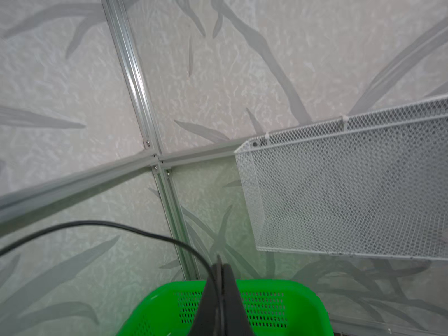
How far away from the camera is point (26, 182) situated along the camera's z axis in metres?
0.286

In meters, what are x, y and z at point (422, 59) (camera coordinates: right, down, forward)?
(0.293, -0.150, 0.282)

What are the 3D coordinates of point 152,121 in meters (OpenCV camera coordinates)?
(-0.185, -0.114, 0.484)

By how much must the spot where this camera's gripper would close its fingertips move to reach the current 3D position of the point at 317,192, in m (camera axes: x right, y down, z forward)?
(0.145, -0.015, 0.197)

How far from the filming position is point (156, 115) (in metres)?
0.489

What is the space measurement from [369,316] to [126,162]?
614mm

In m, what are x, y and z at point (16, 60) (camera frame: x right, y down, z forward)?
(-0.325, -0.158, 0.289)

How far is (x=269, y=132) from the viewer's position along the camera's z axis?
1.217 feet

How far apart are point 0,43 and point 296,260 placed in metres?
0.655

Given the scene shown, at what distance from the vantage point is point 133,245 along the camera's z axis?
441 mm

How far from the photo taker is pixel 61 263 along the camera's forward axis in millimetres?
316

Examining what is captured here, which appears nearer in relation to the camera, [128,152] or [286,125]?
[286,125]

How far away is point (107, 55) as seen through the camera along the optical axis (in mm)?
425

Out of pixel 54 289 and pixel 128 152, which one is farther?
pixel 128 152

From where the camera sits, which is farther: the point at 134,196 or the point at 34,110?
the point at 134,196

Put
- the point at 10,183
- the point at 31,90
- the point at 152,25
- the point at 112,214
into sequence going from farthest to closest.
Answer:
the point at 152,25
the point at 112,214
the point at 31,90
the point at 10,183

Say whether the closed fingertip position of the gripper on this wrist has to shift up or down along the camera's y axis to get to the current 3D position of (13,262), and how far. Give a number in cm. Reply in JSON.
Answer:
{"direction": "down", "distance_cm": 7.6}

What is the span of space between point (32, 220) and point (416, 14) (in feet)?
2.092

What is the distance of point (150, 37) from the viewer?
43.7 centimetres

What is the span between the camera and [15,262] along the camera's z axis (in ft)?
0.878

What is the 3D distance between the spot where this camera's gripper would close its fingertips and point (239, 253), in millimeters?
448

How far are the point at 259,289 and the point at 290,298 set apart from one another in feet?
0.201

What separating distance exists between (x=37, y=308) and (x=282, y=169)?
426 mm

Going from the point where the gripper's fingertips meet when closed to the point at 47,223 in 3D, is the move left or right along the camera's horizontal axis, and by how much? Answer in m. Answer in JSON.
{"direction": "left", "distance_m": 0.286}

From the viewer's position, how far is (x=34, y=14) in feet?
1.029

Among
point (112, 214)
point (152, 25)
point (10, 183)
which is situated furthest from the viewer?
point (152, 25)

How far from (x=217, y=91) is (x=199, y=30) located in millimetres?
120
